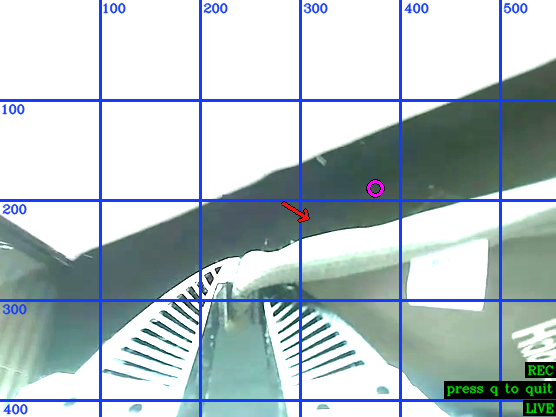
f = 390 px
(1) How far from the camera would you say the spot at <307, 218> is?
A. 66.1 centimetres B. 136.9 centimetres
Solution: A. 66.1 centimetres
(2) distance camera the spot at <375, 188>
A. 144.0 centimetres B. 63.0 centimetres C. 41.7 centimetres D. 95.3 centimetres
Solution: B. 63.0 centimetres
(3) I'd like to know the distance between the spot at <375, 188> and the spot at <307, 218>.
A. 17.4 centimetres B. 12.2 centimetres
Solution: B. 12.2 centimetres
